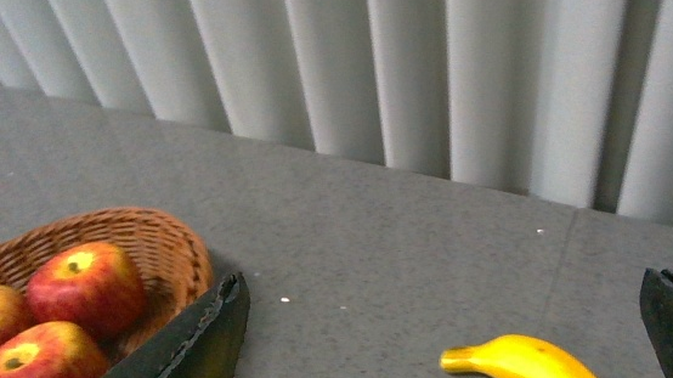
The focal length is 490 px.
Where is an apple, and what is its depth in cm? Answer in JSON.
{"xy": [90, 285], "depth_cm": 34.8}
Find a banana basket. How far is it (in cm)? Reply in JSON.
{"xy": [168, 254], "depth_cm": 41.4}
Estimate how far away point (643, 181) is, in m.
0.449
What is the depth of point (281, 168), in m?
0.602
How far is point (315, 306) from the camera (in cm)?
41.3
